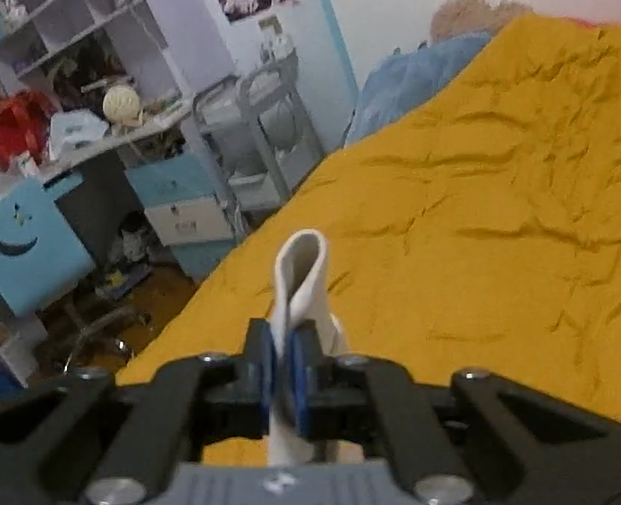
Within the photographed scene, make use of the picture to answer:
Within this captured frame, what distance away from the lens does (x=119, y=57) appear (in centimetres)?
249.4

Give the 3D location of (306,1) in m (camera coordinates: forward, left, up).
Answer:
(1.976, 0.008, 0.947)

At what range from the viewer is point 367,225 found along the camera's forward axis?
1.17 metres

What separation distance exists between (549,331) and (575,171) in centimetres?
46.1

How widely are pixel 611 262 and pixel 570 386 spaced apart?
0.25 meters

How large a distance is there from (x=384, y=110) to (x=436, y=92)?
0.15 metres

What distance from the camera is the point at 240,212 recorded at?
210.2 cm

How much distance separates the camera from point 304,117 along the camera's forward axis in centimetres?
211.0

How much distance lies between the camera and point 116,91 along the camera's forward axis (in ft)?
6.68

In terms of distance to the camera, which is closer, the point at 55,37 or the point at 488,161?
the point at 488,161

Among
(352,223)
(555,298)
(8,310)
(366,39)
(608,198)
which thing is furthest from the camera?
(8,310)

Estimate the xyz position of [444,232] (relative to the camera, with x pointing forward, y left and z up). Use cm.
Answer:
(107.4, -26.1, 3.7)

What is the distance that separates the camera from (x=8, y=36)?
8.037 feet

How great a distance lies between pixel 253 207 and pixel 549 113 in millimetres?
1158

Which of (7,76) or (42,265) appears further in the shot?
(7,76)

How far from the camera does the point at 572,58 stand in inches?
46.25

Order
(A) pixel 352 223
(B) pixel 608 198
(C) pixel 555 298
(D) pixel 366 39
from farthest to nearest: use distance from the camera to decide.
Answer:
(D) pixel 366 39
(A) pixel 352 223
(B) pixel 608 198
(C) pixel 555 298

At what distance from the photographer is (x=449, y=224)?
1.08m

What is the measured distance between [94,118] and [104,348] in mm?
1038

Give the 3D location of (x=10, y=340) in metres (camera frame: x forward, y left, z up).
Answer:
(2.302, 1.371, -0.432)

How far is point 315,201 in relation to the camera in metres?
1.25

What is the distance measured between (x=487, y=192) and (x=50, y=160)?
203.7 centimetres

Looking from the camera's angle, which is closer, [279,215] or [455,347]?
[455,347]
